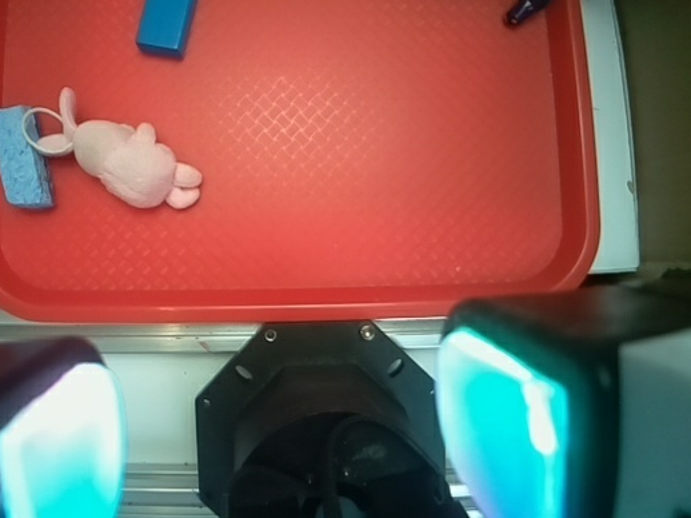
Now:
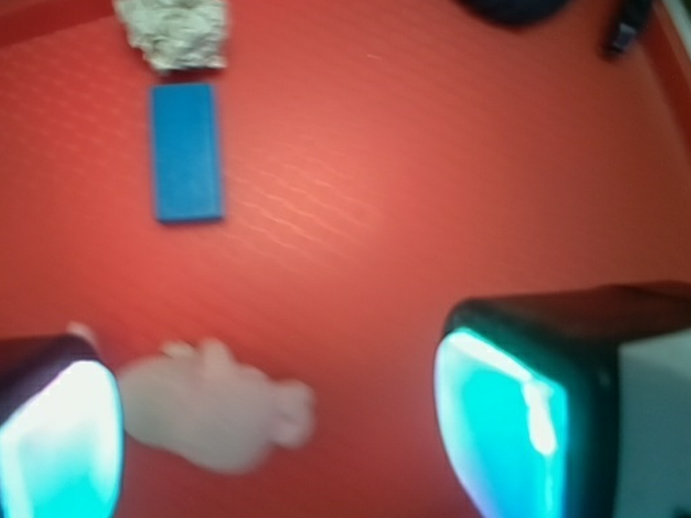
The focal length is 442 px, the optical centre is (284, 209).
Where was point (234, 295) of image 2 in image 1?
[175, 111]
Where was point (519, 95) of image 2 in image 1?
[424, 32]
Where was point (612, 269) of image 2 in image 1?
[456, 175]
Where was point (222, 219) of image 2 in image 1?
[180, 57]
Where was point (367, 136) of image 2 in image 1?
[299, 31]
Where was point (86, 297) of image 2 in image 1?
[79, 85]
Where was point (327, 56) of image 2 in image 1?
out of view
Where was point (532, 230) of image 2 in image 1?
[400, 128]
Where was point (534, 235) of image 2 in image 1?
[400, 132]
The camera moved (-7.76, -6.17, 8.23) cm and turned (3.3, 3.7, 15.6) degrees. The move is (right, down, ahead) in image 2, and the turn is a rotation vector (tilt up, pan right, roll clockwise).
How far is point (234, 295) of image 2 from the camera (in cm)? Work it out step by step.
In image 1: (175, 111)
Lens distortion: small
With the camera's turn undone = (175, 111) rotated by (-3.3, -3.7, -15.6) degrees = (126, 172)
Shift in y = 172 − 295 = -123 px
Pixels from centre = 172 − 209 = -37 px
Depth = (focal length × move down − pixels from centre × move ahead) / shift = (442 × (-6.17) − (-37) × 8.23) / (-123) = (-2727.14 − (-304.51)) / (-123) = -2422.63 / (-123) = 19.7 cm
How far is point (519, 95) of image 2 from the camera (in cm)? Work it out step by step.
In image 1: (424, 32)
Lens distortion: too large to triangulate
Estimated depth ≈ 21.8 cm
